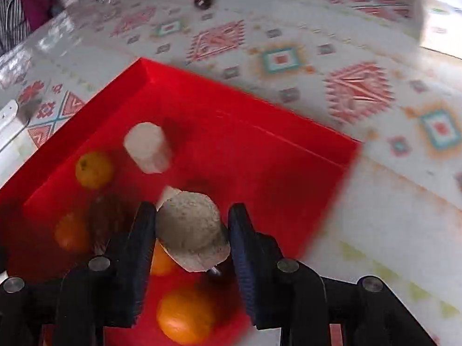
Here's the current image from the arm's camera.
To reach the red box at (239, 148), which way would the pale peeled fruit at (145, 142) need to slide across the image, right or left?
Right.

Is the pale peeled fruit at (145, 142) less than 2.7 in in width? Answer yes or no.
Yes.

